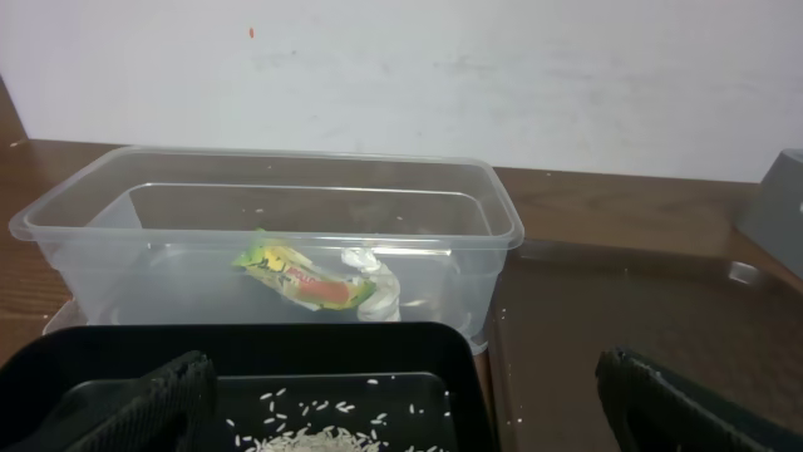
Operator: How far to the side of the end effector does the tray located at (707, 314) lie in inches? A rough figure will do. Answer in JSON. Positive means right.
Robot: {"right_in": 11}
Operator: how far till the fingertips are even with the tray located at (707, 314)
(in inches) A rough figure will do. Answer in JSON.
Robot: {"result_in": 9}
